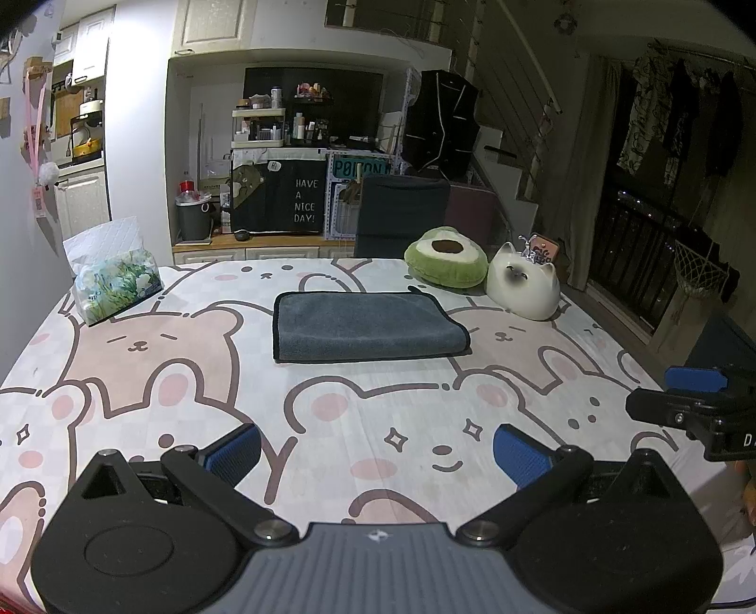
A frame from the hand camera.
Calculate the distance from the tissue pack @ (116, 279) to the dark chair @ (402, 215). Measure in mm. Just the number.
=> 1112
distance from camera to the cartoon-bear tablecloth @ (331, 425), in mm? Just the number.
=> 403
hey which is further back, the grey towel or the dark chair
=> dark chair
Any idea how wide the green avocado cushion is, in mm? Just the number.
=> 172
